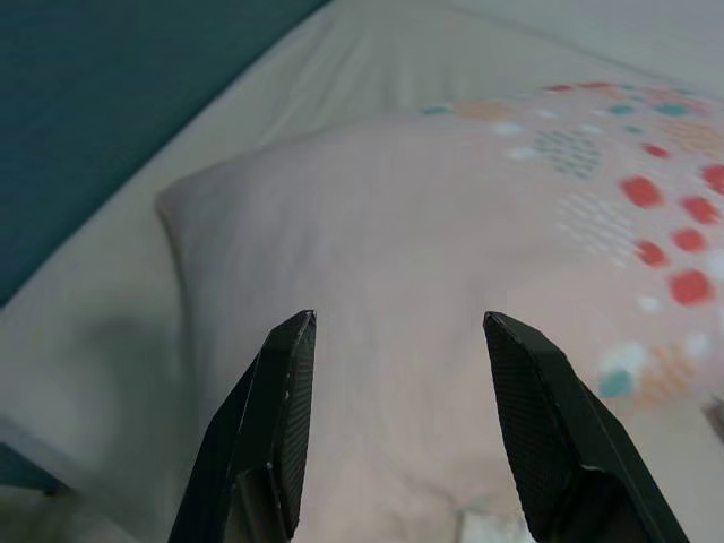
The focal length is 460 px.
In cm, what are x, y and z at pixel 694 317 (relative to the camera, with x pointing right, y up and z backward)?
(20.3, -3.1, -27.7)

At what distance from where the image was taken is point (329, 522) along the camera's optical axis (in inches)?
9.05

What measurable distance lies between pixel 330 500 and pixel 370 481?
22mm

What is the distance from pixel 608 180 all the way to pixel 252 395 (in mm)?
332

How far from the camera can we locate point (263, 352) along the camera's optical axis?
90 millimetres

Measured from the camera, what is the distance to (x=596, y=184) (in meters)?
0.33

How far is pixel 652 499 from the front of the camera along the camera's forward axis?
0.06 metres

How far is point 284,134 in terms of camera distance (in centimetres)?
58.1

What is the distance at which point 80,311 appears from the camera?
41.9cm

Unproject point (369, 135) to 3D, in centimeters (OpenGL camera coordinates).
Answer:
(0.6, 11.2, -39.1)

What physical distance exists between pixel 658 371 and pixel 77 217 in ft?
1.72

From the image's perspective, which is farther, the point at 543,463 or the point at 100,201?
the point at 100,201

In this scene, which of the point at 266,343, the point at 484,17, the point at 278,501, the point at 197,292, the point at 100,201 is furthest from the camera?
the point at 484,17

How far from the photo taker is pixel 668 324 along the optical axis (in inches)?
10.81

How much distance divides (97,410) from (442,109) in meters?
0.40

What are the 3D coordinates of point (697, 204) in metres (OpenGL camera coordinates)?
(0.231, 0.043, -0.313)

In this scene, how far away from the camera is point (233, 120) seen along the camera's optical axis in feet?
1.94

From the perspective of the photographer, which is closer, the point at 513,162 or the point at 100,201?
the point at 513,162

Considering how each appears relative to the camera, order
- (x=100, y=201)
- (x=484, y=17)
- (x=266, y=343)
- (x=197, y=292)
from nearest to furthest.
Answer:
(x=266, y=343), (x=197, y=292), (x=100, y=201), (x=484, y=17)

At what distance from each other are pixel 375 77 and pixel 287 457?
0.66m

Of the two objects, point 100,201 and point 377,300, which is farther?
point 100,201

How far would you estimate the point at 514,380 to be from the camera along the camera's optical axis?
0.305 ft

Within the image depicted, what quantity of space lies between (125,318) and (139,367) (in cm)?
5.3
